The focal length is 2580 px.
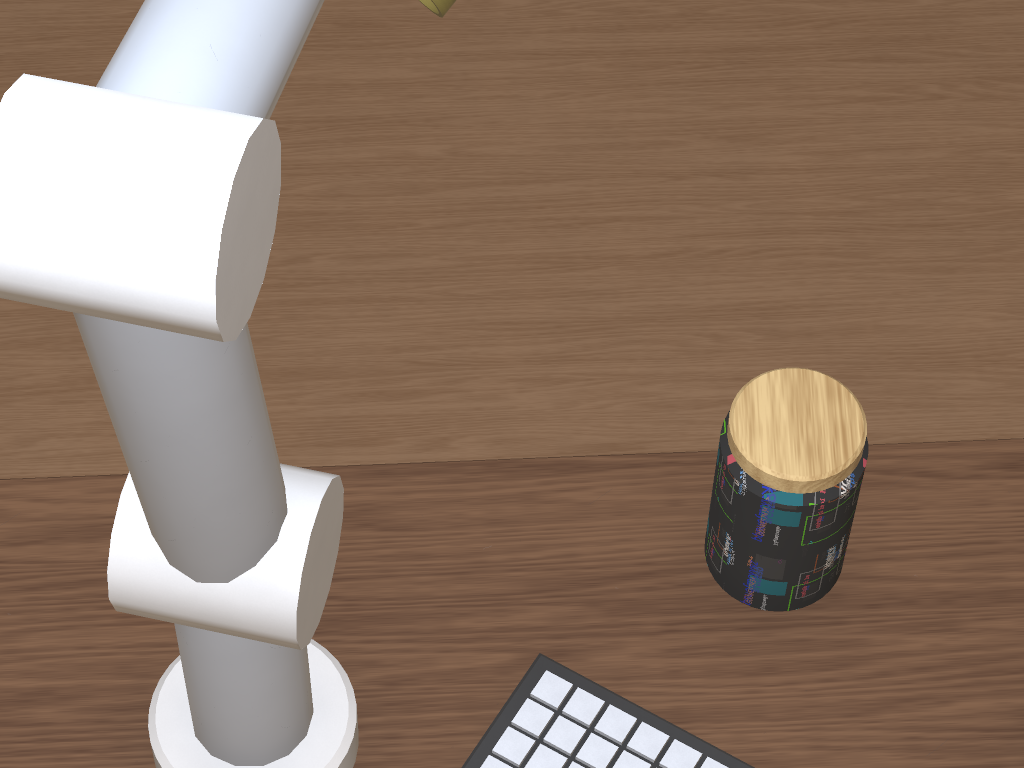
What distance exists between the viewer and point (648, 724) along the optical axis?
1.319 meters

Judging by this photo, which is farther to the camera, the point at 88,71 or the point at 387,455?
the point at 88,71

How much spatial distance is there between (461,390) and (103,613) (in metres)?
1.109

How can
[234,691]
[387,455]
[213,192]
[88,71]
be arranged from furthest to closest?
1. [88,71]
2. [387,455]
3. [234,691]
4. [213,192]

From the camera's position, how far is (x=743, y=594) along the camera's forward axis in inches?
53.72

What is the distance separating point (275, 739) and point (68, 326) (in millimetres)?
1291

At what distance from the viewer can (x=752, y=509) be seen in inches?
51.15

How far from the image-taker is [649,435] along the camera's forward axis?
243.2 centimetres

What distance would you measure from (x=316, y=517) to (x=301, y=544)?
0.014 metres

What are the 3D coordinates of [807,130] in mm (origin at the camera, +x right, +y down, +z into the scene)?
(305, -261, 2654)

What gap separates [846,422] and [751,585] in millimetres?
116

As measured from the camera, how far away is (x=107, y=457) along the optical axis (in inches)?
94.83

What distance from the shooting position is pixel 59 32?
271.7 cm

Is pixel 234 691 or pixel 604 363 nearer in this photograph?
pixel 234 691

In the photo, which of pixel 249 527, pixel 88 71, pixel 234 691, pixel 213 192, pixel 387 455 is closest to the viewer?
pixel 213 192

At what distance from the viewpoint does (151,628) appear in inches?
53.71

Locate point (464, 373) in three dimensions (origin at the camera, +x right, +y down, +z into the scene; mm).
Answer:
(-46, -10, 2470)

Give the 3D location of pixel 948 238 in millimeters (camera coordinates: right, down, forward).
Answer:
(436, -145, 2575)

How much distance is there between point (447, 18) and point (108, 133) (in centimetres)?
189.2

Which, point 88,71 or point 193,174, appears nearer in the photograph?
point 193,174

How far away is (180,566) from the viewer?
112.3 cm

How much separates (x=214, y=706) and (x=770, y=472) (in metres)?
0.295

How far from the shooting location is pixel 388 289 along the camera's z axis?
2527 millimetres
